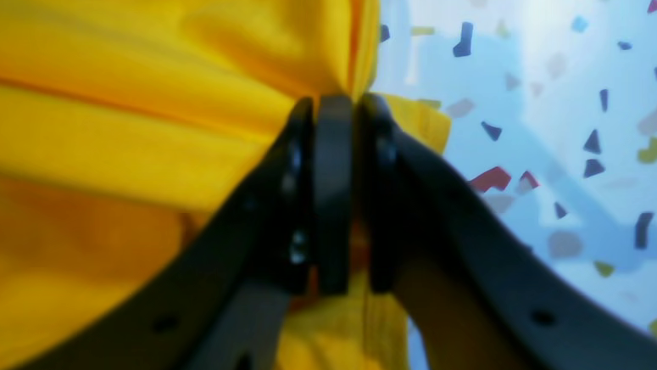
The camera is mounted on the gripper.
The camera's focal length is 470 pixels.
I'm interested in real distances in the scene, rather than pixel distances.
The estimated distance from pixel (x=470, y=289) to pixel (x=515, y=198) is 0.131 m.
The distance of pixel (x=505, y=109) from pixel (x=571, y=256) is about 0.064 m.
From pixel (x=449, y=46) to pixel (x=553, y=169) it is 0.065 m.
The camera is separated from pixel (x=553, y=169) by 0.182 m.
